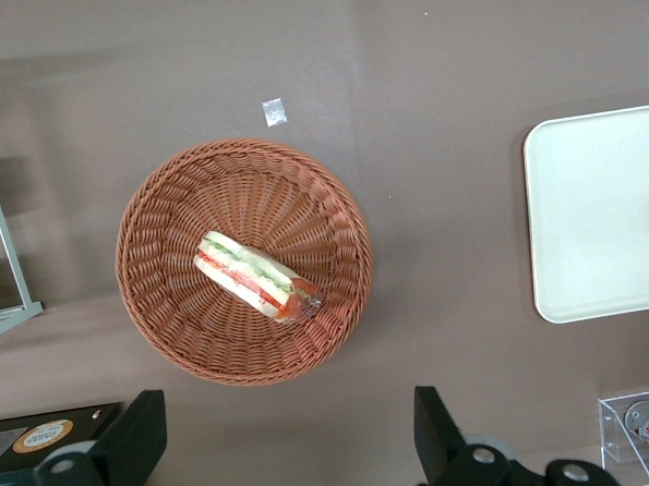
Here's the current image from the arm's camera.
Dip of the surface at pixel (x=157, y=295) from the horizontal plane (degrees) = 61
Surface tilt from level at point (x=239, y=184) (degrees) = 7
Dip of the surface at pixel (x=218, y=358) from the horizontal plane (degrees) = 62
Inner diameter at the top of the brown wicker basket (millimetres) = 274
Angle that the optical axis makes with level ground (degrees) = 81
